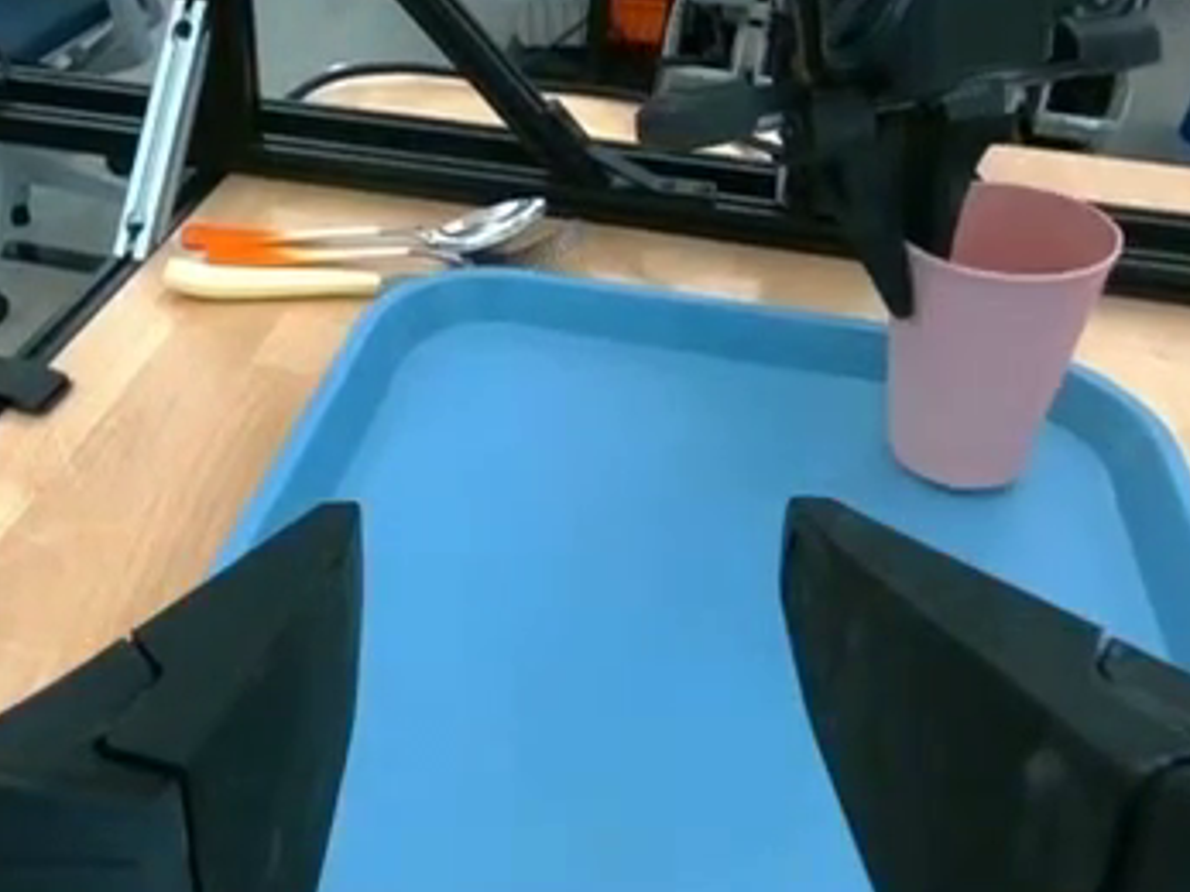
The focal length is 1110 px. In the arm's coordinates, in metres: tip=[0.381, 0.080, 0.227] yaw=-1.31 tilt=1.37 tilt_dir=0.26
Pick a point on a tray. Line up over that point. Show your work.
Tray: at (574, 430)
Spot straight below the gripper: below the image
Gap right in the image ≈ 0.040 m
Gap up in the image ≈ 0.308 m
Image right, in the arm's axes = (cos(yaw), sin(yaw)) = (cos(-1.31), sin(-1.31)) = (0.258, -0.966)
Image up, in the arm's axes = (-sin(yaw), cos(yaw)) = (0.966, 0.258)
Move = gap right * image right + gap up * image up = 0.040 * (0.258, -0.966) + 0.308 * (0.966, 0.258) = (0.308, 0.041) m
New position = tip + move = (0.381, 0.080) + (0.308, 0.041) = (0.689, 0.121) m
Length of the move = sqrt(0.308^2 + 0.041^2) = 0.311 m
Lined up before the move (within 0.02 m)? 0.311 >= 0.02, so no
